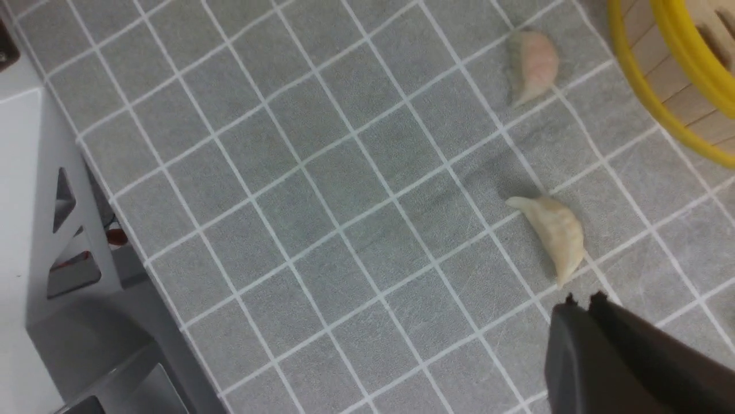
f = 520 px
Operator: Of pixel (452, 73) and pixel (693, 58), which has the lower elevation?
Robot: Pixel (452, 73).
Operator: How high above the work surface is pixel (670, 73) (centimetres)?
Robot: 4.0 cm.
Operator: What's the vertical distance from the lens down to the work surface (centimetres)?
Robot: 32.2 cm.
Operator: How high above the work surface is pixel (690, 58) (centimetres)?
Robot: 5.9 cm.
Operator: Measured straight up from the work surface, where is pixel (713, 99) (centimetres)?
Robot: 5.5 cm.
